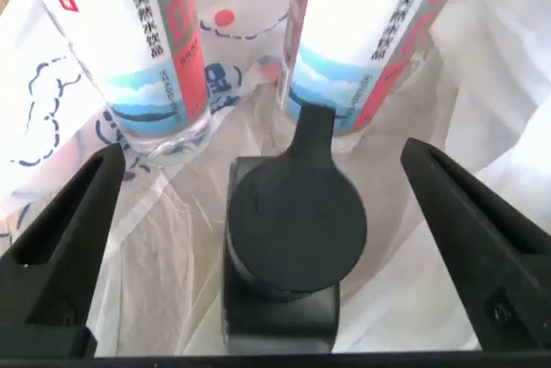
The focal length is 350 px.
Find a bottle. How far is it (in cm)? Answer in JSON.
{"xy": [124, 17], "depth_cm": 12.5}
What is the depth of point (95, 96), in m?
0.206
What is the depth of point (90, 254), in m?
0.094
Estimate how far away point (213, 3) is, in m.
0.227
